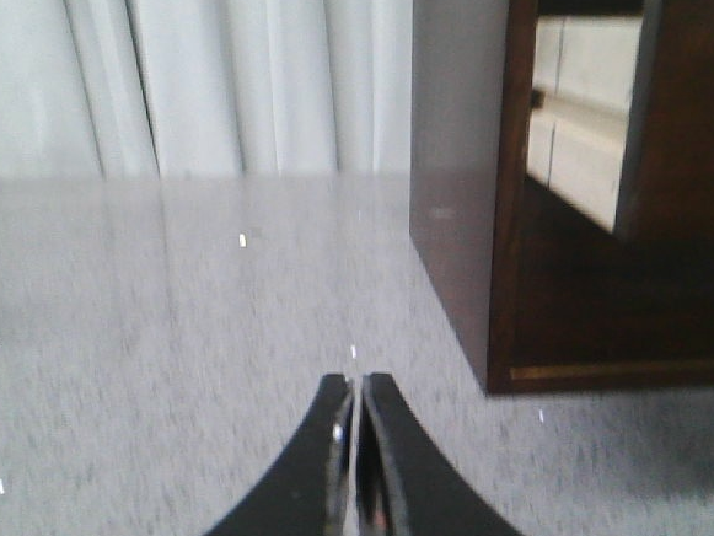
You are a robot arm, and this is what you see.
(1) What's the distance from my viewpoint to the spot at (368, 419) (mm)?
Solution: It's 95mm away.
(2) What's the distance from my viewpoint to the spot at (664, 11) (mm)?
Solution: It's 146mm away.
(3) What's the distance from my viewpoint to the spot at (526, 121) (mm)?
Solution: It's 244mm away.
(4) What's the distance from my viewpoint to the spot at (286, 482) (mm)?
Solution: It's 73mm away.
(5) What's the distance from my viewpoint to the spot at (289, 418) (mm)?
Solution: It's 295mm away.
